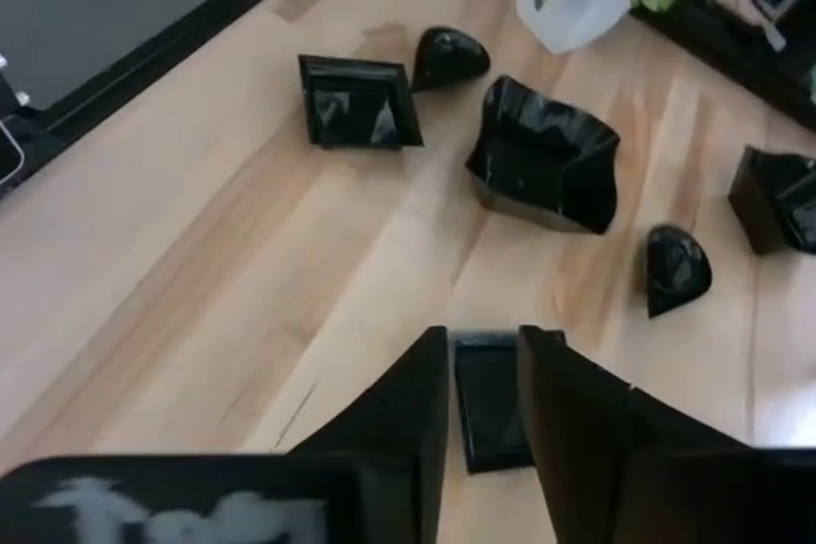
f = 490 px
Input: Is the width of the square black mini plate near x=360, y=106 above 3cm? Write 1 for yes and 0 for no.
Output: 1
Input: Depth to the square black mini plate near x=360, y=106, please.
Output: about 27.2cm
